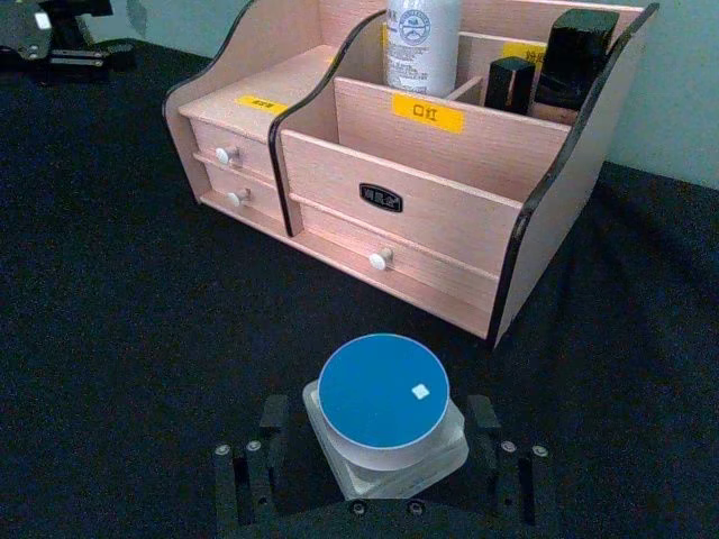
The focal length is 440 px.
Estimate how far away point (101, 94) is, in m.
0.594
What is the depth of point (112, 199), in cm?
40.2
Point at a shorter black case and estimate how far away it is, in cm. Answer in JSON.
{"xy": [512, 84], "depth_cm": 25.2}
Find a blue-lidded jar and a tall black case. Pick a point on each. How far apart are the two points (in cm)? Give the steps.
Blue-lidded jar: at (383, 392), depth ≈ 17.8 cm
Tall black case: at (574, 63), depth ≈ 22.7 cm
Gap in the image plane ≈ 18.6 cm
Depth gap = 22.7 - 17.8 = 4.9 cm
Total distance = sqrt(gap in the image plane^2 + depth gap^2) = sqrt(18.6^2 + 4.9^2) = 19.2 cm
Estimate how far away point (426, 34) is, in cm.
25.3
